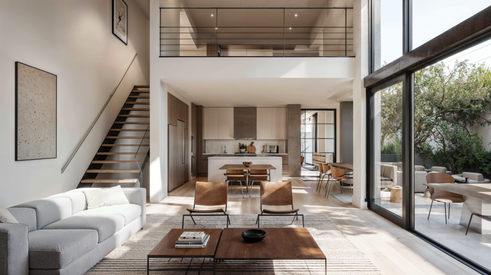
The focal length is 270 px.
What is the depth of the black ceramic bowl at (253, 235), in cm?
264.6
